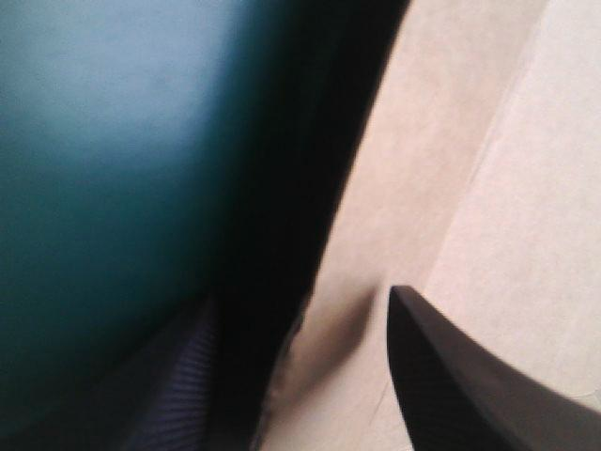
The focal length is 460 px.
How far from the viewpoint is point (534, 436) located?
2.29 inches

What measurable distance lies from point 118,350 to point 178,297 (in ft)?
0.058

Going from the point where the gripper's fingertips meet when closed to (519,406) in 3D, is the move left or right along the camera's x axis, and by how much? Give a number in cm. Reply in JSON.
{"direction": "right", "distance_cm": 3.0}

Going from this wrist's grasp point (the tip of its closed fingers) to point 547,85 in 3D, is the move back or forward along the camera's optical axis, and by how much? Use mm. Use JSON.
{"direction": "forward", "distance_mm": 59}

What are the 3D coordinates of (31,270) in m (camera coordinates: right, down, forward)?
(-0.052, 0.013, 0.093)

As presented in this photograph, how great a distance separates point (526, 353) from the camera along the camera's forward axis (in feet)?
0.825

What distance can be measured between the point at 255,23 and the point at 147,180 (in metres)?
0.042

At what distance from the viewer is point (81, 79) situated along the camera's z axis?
87 mm

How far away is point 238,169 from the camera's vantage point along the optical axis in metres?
0.112

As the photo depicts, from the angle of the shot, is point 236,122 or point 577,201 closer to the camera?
point 236,122

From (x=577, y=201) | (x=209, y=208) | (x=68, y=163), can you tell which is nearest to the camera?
(x=68, y=163)

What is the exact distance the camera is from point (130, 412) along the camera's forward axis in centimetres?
7.0

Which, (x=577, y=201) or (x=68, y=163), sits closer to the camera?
(x=68, y=163)

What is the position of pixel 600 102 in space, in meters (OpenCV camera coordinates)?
(0.134, -0.044, 0.207)

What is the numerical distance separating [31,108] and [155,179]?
0.027 meters

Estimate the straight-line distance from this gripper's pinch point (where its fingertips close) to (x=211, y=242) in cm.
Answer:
3.2

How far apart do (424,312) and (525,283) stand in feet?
0.491

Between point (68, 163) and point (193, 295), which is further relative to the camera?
point (193, 295)

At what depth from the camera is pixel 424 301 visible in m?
0.106

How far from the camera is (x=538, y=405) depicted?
67 mm

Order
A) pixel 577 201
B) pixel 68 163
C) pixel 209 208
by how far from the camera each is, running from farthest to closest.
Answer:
pixel 577 201 → pixel 209 208 → pixel 68 163

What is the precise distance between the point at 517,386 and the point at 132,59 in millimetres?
89

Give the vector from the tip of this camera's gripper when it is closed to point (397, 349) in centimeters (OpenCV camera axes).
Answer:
(2.2, 0.3, -1.2)

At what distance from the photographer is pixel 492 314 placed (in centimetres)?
21.6

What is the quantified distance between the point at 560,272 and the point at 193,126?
8.57 inches

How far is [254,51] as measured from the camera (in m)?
0.105

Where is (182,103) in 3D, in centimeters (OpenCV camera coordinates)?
(-2.4, -2.1, 9.9)
